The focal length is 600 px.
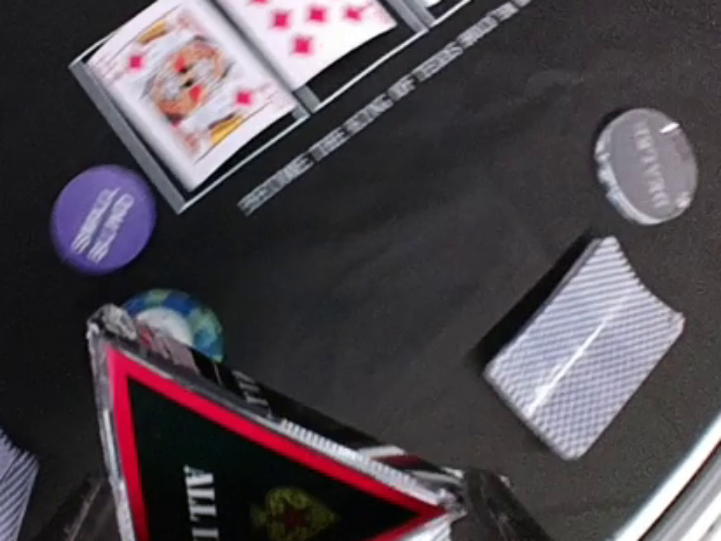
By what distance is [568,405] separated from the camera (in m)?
0.254

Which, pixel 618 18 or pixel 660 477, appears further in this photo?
pixel 618 18

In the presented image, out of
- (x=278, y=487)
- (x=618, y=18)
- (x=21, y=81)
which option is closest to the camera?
(x=278, y=487)

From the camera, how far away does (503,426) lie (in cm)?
26.0

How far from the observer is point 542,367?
25.5 centimetres

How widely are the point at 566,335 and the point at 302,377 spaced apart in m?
0.118

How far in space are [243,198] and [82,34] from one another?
0.387ft

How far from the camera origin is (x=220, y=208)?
0.253 m

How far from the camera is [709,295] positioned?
284mm

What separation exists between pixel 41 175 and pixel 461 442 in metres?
0.225

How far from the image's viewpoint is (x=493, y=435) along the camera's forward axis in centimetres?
25.8

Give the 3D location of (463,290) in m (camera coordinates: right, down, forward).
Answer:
(0.046, 0.009, 0.264)

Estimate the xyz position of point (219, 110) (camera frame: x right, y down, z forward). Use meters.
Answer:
(-0.063, -0.071, 0.254)

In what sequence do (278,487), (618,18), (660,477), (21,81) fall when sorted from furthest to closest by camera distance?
(618,18) → (660,477) → (21,81) → (278,487)

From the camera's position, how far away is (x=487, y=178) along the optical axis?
273mm

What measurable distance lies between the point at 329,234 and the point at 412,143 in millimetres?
58

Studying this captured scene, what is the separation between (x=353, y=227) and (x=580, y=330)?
11.4 cm

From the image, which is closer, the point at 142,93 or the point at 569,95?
the point at 142,93

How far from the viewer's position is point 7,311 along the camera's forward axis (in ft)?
0.764

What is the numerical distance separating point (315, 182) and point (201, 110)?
0.199 ft

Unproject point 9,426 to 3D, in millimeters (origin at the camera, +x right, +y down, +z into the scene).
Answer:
(-153, 74, 227)

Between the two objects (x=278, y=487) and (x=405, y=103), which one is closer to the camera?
(x=278, y=487)

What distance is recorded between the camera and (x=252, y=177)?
0.257 metres
